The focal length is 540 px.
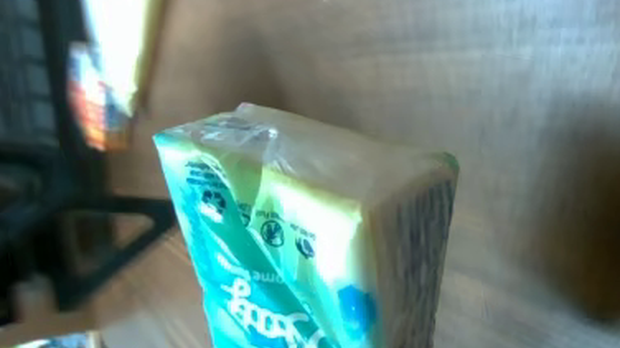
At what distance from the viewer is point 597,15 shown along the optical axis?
0.10m

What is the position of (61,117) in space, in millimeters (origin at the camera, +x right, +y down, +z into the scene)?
(-253, -57, 585)

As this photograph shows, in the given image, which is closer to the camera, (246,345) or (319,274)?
(319,274)

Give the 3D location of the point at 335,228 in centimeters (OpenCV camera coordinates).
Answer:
(0.4, 0.8, 8.2)

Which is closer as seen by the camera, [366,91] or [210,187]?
[210,187]

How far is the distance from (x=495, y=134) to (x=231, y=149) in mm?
68

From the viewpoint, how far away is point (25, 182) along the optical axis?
191 mm

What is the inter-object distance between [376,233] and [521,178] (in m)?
0.06

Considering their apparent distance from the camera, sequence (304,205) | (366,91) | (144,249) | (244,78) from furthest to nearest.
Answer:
(144,249)
(244,78)
(366,91)
(304,205)

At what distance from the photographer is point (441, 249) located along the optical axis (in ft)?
0.33

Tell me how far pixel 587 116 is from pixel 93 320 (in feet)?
2.99

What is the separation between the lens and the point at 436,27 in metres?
0.14

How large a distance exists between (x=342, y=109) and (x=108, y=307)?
2.156 ft

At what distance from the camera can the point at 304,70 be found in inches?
8.17

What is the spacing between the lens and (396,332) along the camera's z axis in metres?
0.09

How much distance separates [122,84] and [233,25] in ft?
0.57

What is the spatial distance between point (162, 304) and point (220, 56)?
27.8cm

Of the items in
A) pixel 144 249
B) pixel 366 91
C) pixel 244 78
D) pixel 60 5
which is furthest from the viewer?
pixel 60 5

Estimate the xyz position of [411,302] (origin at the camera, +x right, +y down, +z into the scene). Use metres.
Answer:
(0.018, 0.023, 0.095)

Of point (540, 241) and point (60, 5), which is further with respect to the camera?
point (60, 5)

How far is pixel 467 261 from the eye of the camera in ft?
0.48

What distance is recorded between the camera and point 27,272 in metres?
0.28

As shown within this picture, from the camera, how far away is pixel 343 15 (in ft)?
0.59
